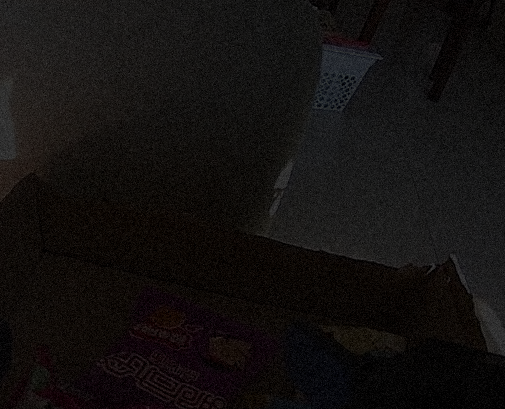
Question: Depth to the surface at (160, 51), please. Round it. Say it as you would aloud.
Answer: eleven inches

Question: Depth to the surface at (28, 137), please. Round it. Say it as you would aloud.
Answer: twelve inches

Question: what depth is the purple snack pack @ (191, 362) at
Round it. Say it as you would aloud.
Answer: eleven inches

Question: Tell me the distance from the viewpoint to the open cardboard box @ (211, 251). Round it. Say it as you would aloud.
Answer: thirteen inches

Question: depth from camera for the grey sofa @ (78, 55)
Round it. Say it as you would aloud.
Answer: eleven inches

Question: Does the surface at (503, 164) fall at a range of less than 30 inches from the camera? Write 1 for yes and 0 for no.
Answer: 0

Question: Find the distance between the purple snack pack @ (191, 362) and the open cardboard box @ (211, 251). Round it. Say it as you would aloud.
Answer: three inches

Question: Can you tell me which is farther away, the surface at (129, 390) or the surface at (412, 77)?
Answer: the surface at (412, 77)

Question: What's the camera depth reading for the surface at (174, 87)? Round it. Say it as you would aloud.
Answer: eleven inches

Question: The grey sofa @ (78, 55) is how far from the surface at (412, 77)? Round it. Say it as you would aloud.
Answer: seventy-nine inches

